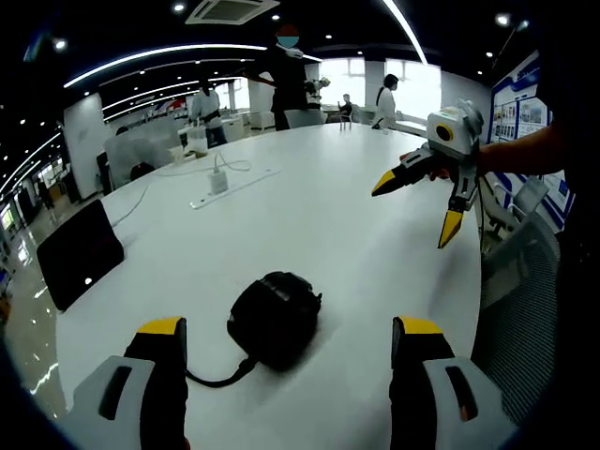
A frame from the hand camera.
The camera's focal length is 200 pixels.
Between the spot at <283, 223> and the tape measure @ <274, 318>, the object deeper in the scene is the spot at <283, 223>.
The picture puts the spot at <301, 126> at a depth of 147.4 cm.
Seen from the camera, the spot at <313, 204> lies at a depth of 42.7 cm.
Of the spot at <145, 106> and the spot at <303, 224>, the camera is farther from the spot at <145, 106>.
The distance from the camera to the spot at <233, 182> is 54.8 cm.
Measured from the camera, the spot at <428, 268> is 26.5 cm away.
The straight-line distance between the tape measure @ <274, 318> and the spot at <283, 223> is 24.9 cm.
